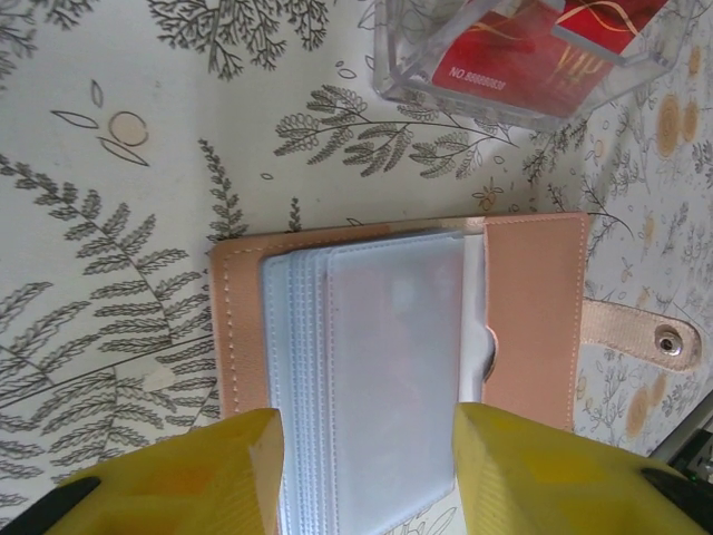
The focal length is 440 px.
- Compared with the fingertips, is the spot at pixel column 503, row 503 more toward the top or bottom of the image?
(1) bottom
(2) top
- (1) bottom
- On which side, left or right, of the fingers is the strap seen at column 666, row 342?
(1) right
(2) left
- (1) right
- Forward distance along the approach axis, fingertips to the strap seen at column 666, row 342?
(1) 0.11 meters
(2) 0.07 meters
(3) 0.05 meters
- (2) 0.07 meters
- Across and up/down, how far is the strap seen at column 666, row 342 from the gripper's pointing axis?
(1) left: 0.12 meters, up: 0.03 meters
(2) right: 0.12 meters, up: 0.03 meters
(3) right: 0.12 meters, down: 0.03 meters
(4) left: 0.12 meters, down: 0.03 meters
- (3) right: 0.12 meters, down: 0.03 meters
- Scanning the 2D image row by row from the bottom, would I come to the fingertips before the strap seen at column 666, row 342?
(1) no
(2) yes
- (2) yes
